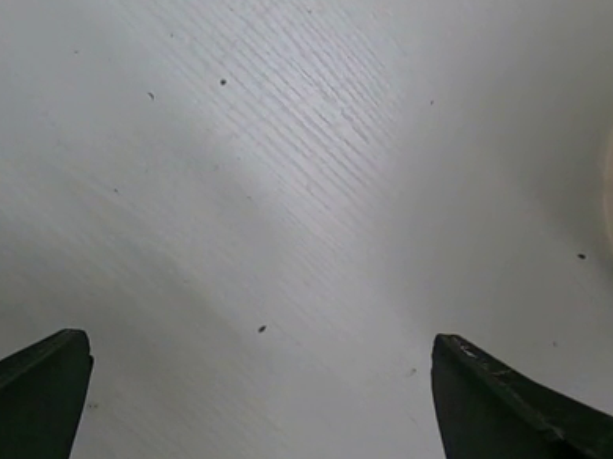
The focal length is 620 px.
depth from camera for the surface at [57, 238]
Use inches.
9.6

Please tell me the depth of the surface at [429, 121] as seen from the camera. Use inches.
10.8

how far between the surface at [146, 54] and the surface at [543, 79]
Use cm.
17.4

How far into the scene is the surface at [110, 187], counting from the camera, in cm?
24.6

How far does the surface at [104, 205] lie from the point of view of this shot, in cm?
24.6

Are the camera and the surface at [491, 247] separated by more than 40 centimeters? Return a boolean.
False

